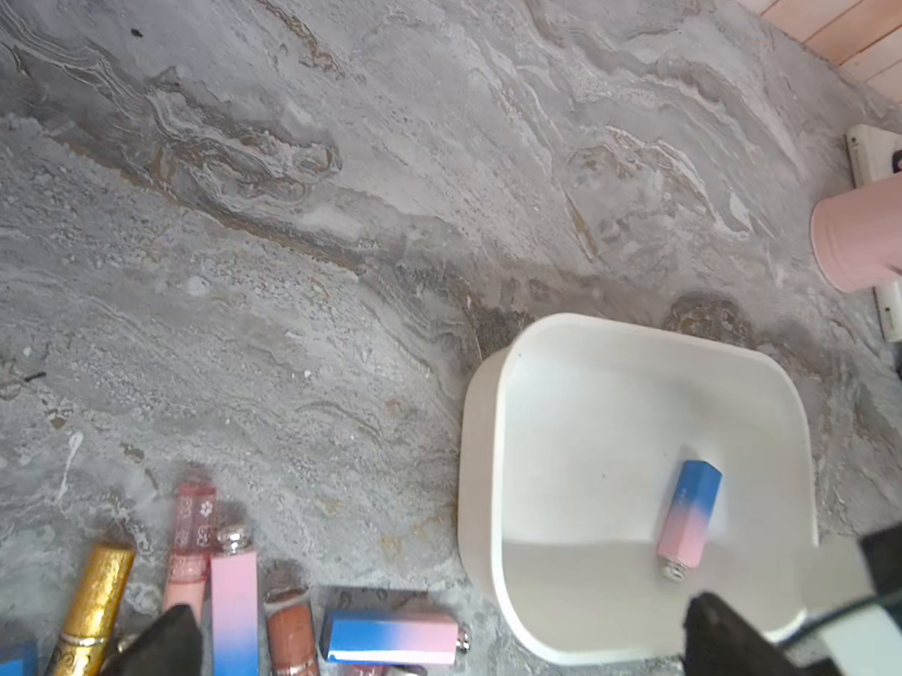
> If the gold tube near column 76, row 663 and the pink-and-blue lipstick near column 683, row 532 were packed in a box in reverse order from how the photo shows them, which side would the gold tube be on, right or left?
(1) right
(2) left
1
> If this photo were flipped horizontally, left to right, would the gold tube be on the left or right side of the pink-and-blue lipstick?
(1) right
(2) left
1
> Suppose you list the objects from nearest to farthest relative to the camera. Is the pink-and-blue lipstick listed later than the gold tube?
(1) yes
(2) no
1
